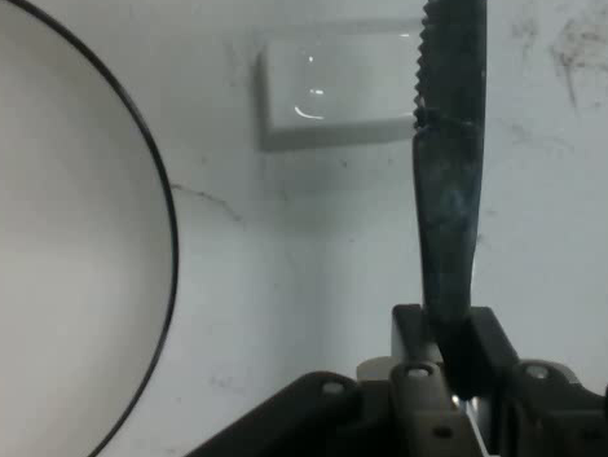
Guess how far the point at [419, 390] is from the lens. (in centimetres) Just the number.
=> 13.0
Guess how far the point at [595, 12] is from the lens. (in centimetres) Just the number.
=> 28.0
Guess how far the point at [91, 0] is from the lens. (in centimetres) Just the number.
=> 27.0
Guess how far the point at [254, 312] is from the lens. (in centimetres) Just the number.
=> 28.1
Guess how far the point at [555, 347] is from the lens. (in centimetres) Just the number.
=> 28.7
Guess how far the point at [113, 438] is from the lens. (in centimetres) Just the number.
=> 27.8
